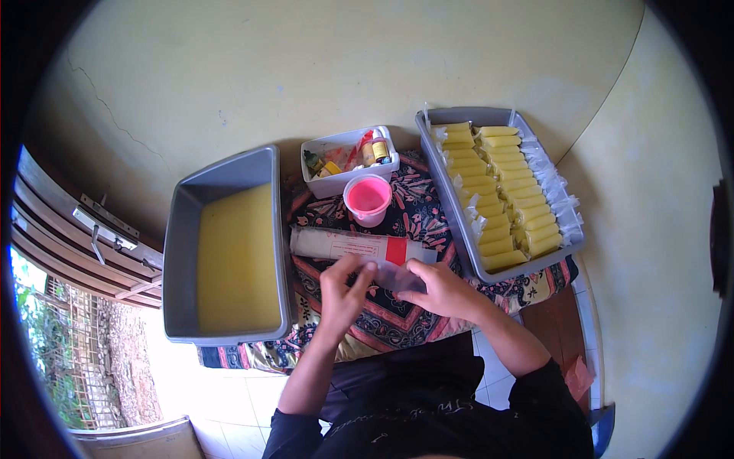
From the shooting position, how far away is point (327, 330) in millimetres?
318

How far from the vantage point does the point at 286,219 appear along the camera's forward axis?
50.4 centimetres

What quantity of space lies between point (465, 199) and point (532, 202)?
0.635 ft

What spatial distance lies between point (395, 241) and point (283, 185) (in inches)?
11.44

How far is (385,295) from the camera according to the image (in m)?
0.450

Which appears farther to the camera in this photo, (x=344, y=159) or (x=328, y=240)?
(x=344, y=159)

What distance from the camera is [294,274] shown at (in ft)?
1.509

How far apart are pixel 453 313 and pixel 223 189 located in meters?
0.542

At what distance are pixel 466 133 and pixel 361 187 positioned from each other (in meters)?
0.290

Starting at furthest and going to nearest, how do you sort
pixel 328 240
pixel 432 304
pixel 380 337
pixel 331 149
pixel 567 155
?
pixel 567 155
pixel 331 149
pixel 328 240
pixel 380 337
pixel 432 304

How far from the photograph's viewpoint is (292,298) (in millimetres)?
441

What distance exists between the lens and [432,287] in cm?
32.4

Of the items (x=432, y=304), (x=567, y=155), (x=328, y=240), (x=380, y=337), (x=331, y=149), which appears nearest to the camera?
(x=432, y=304)

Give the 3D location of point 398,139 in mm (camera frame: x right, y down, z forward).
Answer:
(69, -244, 542)

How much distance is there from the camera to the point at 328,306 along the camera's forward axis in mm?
316

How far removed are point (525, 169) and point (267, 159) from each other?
1.980 feet

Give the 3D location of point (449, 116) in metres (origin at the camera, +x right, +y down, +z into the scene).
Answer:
(0.183, -0.281, 0.469)

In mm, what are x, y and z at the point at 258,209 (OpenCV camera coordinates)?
(-261, -69, 500)

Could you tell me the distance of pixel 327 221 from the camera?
1.656 feet

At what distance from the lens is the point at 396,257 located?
458mm

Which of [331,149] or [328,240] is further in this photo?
[331,149]

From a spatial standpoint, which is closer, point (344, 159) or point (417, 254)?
point (417, 254)

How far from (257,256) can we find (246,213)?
0.112 m
